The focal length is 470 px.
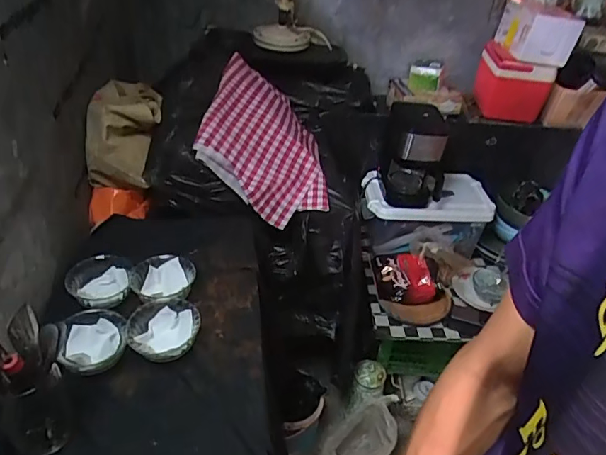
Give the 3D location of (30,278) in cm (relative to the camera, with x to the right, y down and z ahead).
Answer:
(-41.1, 7.6, 70.9)

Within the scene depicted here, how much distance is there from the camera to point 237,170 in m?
1.022

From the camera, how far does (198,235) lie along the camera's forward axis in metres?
1.041

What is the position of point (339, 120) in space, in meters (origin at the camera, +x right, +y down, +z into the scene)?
(0.117, -0.341, 1.500)

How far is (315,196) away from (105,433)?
660 millimetres

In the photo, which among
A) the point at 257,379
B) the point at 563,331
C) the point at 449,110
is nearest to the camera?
the point at 563,331

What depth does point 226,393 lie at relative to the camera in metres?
0.685

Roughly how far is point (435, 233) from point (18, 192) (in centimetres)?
107.8

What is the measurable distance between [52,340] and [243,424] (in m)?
0.273

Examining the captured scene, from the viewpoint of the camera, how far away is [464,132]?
4.772ft

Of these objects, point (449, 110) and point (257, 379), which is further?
point (449, 110)

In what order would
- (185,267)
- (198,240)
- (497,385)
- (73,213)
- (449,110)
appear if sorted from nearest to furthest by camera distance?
(497,385) < (185,267) < (73,213) < (198,240) < (449,110)

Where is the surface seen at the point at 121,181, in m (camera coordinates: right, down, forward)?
(-0.415, -0.104, 1.073)

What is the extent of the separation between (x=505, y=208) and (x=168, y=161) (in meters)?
1.012

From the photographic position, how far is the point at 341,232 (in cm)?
111.8

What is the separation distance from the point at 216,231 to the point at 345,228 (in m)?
0.299

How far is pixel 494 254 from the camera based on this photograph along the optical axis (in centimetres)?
144.8

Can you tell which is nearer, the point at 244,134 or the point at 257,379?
the point at 257,379

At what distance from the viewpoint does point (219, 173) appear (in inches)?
38.60

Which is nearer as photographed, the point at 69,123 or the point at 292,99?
the point at 69,123

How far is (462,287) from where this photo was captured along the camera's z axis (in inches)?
54.94

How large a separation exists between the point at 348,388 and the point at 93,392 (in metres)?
0.908

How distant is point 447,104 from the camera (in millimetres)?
1558
